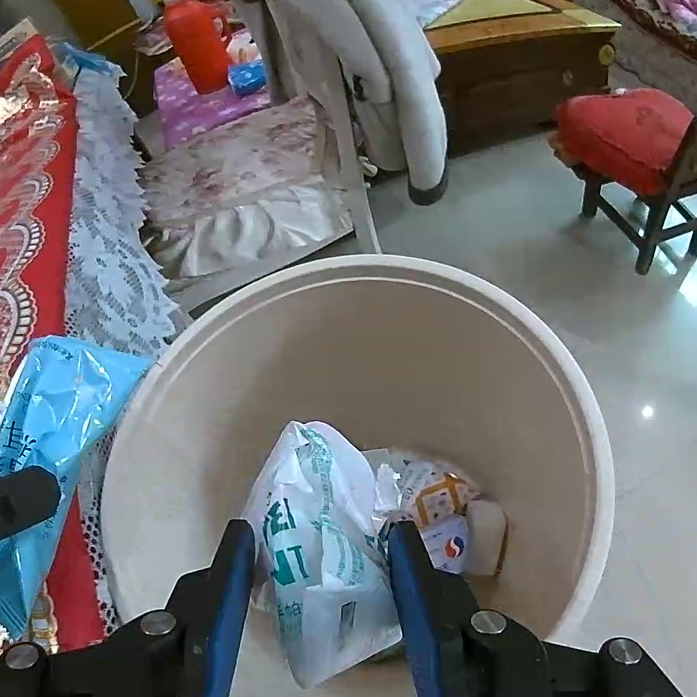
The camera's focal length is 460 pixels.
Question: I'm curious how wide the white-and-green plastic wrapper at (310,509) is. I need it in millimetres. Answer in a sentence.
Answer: The white-and-green plastic wrapper at (310,509) is approximately 30 millimetres in width.

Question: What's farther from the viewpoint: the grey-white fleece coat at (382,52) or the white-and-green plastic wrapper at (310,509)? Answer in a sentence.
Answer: Checking the grey-white fleece coat at (382,52) against the white-and-green plastic wrapper at (310,509), the farther from the camera turns out to be the grey-white fleece coat.

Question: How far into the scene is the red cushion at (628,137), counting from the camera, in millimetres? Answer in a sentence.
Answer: In this image, the depth of the red cushion at (628,137) is roughly 683 millimetres.

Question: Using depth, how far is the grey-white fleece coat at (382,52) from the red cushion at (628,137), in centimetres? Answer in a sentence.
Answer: The straight-line distance between the grey-white fleece coat at (382,52) and the red cushion at (628,137) is 67.1 centimetres.

